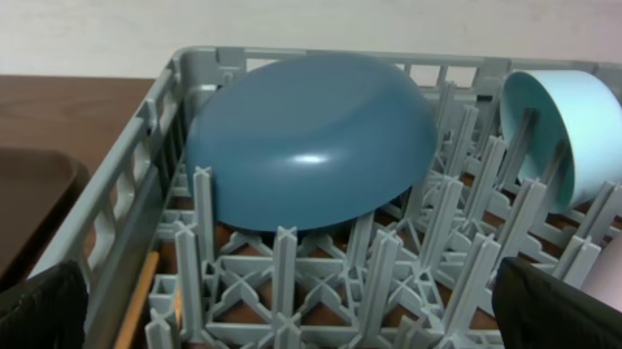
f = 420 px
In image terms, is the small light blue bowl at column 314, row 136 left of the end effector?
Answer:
nope
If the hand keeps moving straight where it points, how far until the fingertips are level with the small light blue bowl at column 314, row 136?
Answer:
Looks like 16.8cm.
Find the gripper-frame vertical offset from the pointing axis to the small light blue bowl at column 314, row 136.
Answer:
Go 3.5cm down.
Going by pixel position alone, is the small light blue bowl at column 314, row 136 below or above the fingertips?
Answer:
In the shot, the small light blue bowl at column 314, row 136 is above the fingertips.
